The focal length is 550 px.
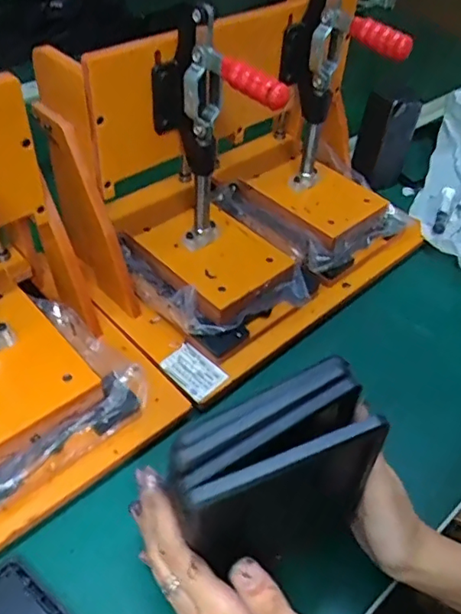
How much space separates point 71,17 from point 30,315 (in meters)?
0.847

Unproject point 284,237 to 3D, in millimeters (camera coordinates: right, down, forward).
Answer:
(58, -76, 599)

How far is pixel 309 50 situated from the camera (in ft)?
1.747

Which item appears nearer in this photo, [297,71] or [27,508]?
[27,508]

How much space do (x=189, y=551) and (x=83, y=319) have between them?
0.863ft

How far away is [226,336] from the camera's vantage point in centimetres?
51.0

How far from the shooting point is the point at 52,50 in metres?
0.434

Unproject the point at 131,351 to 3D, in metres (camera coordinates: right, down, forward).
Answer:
(-0.091, 0.040, 0.510)

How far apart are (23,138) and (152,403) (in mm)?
234

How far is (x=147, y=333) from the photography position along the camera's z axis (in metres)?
0.526

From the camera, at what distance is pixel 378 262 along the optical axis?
0.610 metres

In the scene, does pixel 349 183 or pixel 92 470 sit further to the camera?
pixel 349 183

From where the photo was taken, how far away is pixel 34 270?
0.539 m

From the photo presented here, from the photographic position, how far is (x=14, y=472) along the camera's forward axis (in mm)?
398

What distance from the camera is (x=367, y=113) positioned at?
2.229 ft

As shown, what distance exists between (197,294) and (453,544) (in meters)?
0.283

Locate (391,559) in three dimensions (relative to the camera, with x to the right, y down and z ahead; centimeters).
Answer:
(10.2, 15.9, 35.4)

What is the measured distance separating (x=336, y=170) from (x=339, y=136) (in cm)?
4.8

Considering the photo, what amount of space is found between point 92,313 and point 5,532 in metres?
0.191

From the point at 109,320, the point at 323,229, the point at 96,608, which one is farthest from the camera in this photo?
the point at 323,229

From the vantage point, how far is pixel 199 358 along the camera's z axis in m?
0.511

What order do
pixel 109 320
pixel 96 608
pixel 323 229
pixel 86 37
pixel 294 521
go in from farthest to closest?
pixel 86 37
pixel 323 229
pixel 109 320
pixel 294 521
pixel 96 608

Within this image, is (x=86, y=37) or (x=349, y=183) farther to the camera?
(x=86, y=37)
